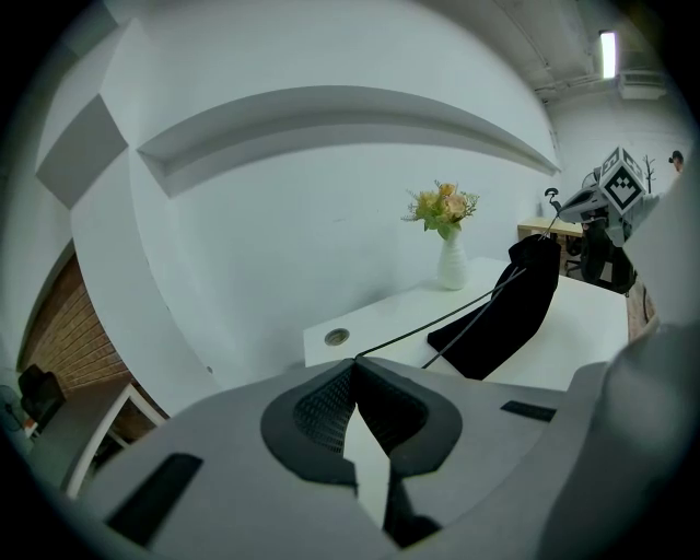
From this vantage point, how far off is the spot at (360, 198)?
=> 60.4 centimeters.
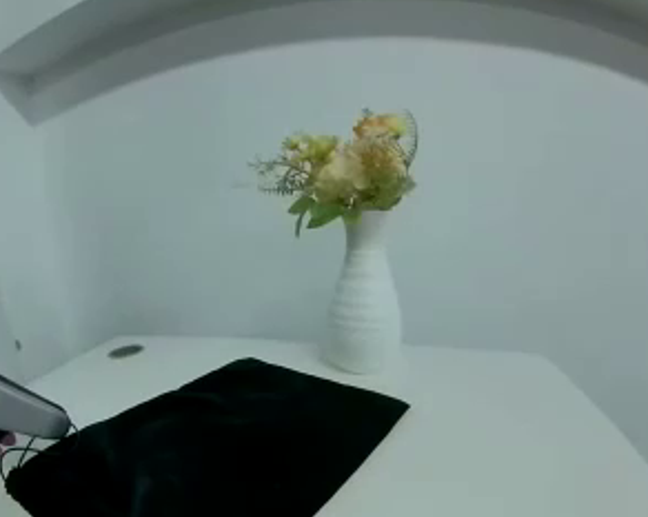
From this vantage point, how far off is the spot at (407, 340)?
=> 72.4 centimeters.
